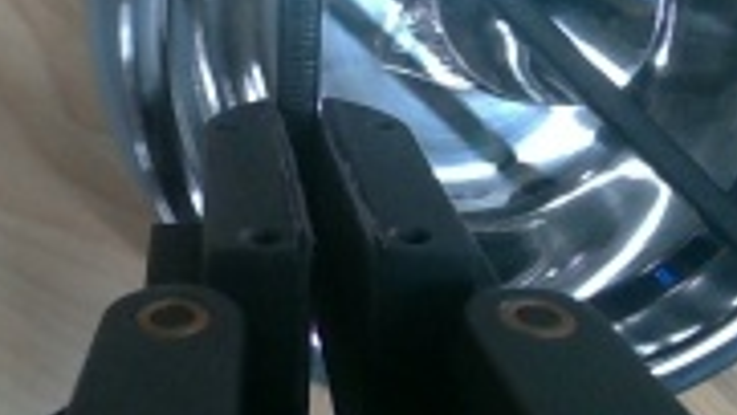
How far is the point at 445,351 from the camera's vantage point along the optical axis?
8.0 centimetres

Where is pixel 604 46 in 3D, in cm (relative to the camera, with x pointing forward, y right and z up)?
(18.1, 4.5, 3.2)

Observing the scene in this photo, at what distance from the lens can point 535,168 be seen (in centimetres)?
19.7

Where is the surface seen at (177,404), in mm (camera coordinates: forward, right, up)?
(61, -13, -14)

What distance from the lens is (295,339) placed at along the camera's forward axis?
79 millimetres

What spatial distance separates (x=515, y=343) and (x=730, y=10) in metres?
0.133

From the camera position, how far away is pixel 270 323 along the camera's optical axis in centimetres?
7.8

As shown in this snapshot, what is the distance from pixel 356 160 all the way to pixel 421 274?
1.8cm

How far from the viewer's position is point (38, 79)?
0.565ft

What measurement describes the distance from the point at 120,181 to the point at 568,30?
9.5cm

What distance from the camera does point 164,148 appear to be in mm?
122

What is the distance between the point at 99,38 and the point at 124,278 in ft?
0.172

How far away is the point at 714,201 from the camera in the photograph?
16.1 cm

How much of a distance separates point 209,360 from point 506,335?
0.023 metres

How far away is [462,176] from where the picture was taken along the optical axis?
0.196m

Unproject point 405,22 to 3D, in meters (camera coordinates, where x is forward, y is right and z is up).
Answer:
(0.181, 0.007, 0.038)

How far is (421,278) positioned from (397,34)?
113mm

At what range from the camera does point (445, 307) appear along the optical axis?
0.079 meters
